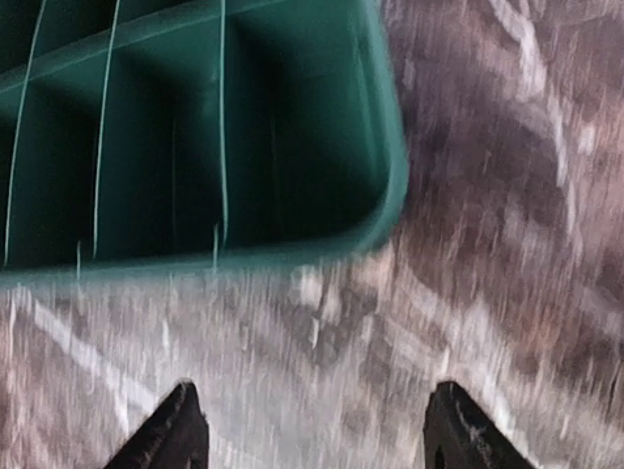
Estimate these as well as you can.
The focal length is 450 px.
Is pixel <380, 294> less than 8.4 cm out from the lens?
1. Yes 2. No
2
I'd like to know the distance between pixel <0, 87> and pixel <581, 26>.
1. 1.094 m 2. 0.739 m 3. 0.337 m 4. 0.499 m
3
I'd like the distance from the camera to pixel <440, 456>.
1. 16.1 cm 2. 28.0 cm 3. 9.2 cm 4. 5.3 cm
3
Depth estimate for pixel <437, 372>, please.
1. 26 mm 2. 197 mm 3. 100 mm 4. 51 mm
2
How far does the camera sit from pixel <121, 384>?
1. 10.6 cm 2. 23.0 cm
2
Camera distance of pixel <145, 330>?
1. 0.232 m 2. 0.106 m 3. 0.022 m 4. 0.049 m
1
